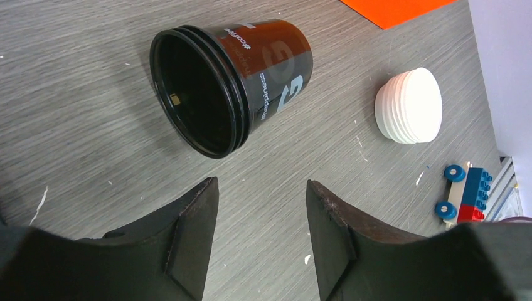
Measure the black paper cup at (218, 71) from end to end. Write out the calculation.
True span ≈ 11.0 cm
Opposite edges: (168, 117), (276, 20)
Apparent span = √((276 - 168)² + (117 - 20)²) = 145 px
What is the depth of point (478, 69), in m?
0.516
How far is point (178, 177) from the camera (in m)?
0.222
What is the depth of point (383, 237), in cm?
6.8
